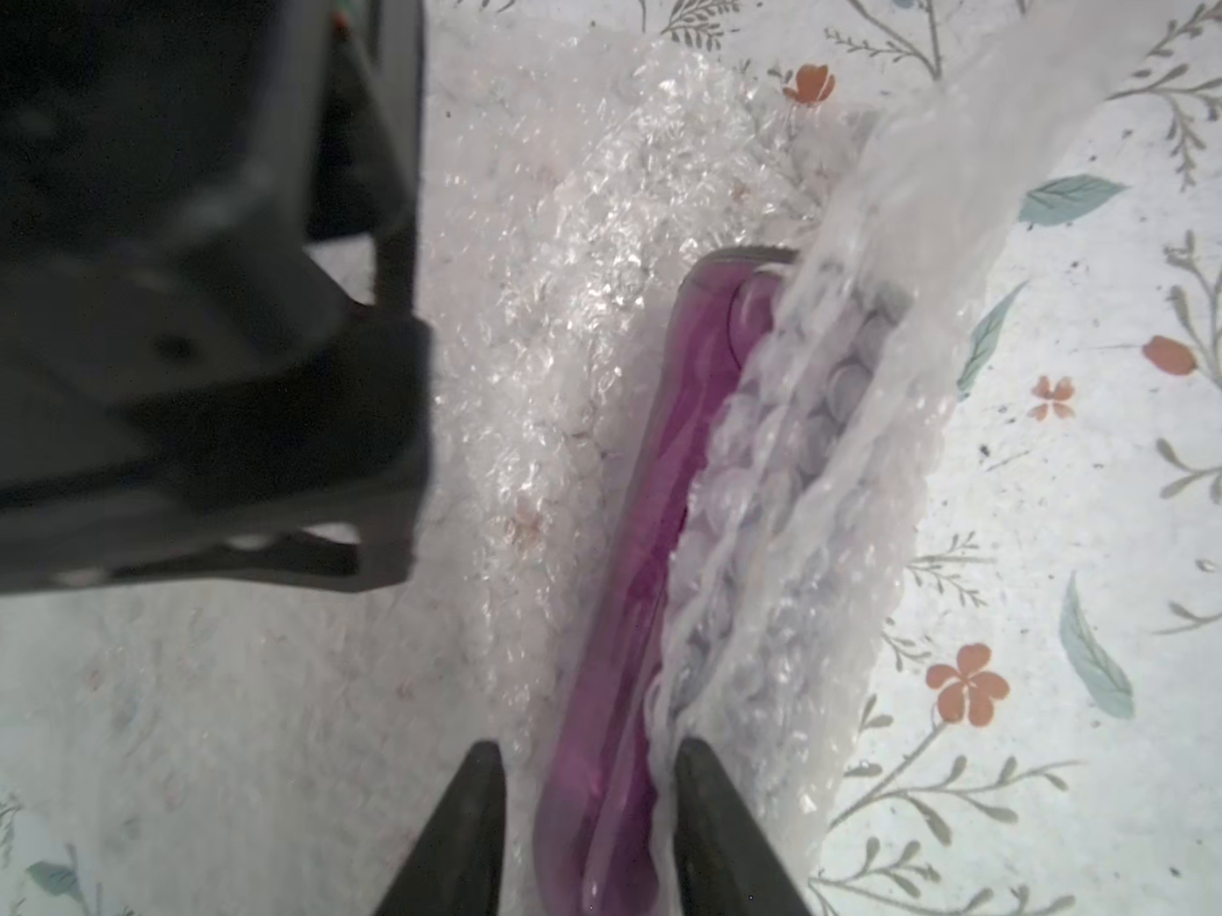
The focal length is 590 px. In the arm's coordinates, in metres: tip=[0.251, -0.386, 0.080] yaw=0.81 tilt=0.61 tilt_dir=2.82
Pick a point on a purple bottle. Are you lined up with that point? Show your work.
Purple bottle: at (596, 870)
Spot straight below the gripper: (622, 733)
Gap right in the picture: about -0.004 m
Gap up in the picture: about -0.023 m
Picture right, in the arm's axes = (cos(yaw), sin(yaw)) = (cos(0.81), sin(0.81)) = (0.689, 0.724)
Picture up, in the arm's axes = (-sin(yaw), cos(yaw)) = (-0.724, 0.689)
Move = gap right * picture right + gap up * picture up = -0.004 * (0.689, 0.724) + (-0.023) * (-0.724, 0.689) = (0.014, -0.019) m
Goal = tip + move = (0.251, -0.386) + (0.014, -0.019) = (0.265, -0.405) m
Distance to move = sqrt(0.014^2 + (-0.019)^2) = 0.024 m
Lined up (within 0.02 m)? 0.024 >= 0.02, so no
